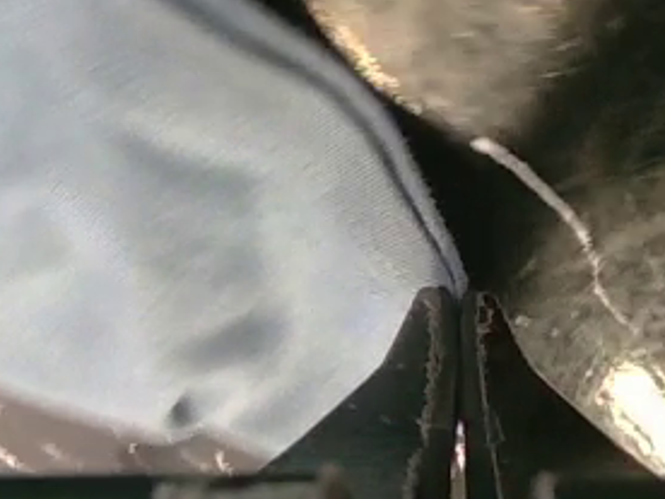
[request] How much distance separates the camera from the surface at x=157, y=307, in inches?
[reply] 6.9 inches.
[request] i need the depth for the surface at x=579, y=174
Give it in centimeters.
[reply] 14.1 centimeters.
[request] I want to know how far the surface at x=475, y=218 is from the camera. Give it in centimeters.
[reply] 15.5 centimeters.
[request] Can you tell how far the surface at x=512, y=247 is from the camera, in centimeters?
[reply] 15.6 centimeters.
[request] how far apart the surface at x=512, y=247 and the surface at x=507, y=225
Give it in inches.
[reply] 0.2 inches.
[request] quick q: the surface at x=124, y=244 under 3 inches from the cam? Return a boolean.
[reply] False
